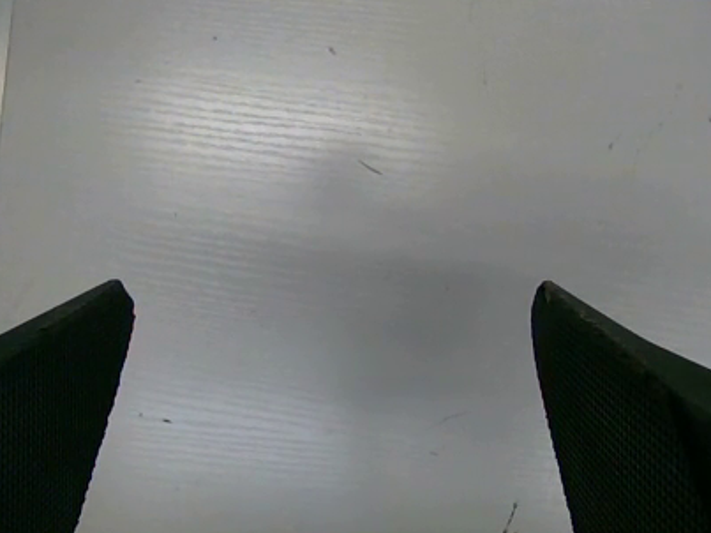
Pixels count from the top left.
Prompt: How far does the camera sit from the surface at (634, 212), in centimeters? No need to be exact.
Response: approx. 33 centimeters

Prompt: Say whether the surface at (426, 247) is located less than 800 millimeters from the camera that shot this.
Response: yes

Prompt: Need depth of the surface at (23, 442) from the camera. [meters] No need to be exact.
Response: approx. 0.10 meters

